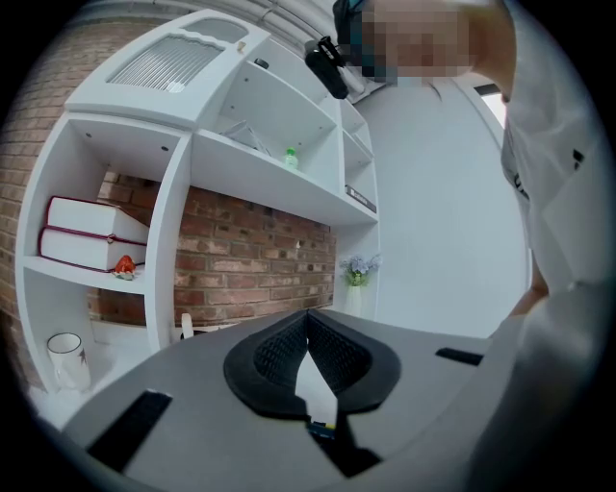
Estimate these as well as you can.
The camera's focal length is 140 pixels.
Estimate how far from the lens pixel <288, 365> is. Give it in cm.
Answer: It's about 7.7 centimeters away.
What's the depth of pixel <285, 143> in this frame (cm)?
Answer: It's about 58.6 centimeters away.
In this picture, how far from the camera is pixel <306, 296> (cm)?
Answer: 71.5 centimeters, roughly.
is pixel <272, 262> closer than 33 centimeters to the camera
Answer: No
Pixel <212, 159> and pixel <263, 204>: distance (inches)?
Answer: Roughly 10.5 inches.
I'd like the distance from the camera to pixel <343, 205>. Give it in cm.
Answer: 47.7 centimeters.
